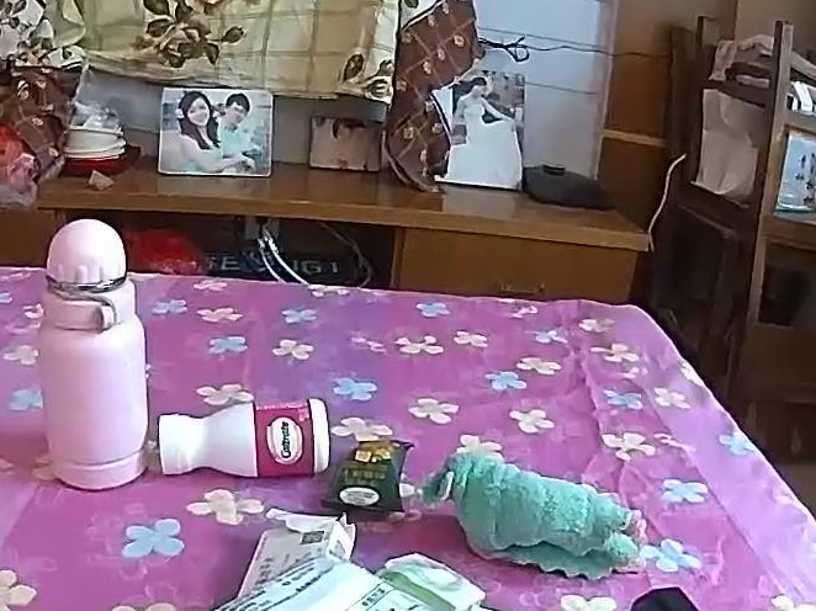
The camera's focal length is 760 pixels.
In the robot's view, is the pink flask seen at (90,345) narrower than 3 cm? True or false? False.
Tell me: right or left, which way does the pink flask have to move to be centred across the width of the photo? Right.
